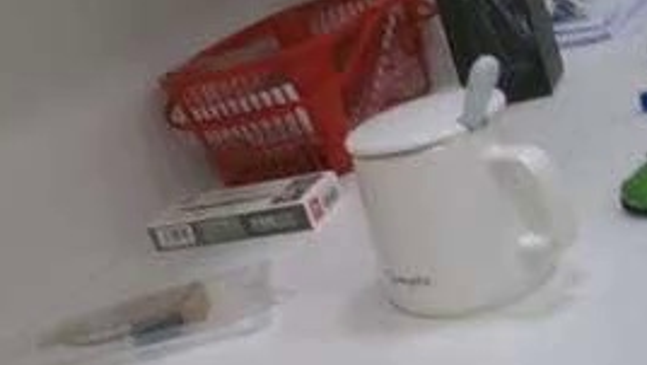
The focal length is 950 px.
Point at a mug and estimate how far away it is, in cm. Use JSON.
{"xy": [471, 218], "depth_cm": 46.3}
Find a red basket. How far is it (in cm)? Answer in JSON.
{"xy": [271, 97], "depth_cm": 75.4}
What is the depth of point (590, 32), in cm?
88.3
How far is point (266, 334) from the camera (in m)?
0.548
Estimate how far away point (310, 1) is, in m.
0.972
